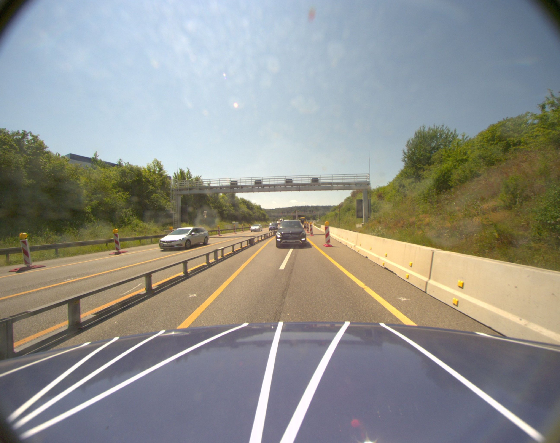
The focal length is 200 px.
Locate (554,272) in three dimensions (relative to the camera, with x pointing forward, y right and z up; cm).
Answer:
(485, 674, -120)

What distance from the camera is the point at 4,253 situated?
9708 mm

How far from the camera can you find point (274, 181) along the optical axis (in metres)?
26.6

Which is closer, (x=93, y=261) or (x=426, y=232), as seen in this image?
(x=93, y=261)

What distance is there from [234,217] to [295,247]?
50.7m

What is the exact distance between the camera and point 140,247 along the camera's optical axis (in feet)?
53.6

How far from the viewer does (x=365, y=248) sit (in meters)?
8.54

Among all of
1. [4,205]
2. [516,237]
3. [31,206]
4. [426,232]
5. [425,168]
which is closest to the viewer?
[516,237]

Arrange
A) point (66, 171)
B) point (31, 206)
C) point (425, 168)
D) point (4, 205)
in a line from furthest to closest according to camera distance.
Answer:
1. point (425, 168)
2. point (66, 171)
3. point (31, 206)
4. point (4, 205)

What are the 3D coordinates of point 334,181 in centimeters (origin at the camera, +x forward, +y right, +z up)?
(2583, 703, 551)

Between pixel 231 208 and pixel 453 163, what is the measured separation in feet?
165

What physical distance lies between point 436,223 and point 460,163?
12.4m

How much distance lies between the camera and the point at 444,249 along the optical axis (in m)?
7.69

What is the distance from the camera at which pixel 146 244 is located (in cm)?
1842

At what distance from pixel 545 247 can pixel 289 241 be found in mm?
9991

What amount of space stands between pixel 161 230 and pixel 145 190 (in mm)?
7524

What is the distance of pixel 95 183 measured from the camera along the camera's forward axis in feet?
71.9

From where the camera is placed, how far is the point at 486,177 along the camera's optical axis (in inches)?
561

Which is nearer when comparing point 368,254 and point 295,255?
point 368,254

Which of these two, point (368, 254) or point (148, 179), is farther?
point (148, 179)

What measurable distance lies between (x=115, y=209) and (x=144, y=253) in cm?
1334

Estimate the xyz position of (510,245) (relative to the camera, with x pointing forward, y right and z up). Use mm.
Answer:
(6987, 8155, -770)

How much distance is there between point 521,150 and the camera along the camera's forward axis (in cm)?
1469
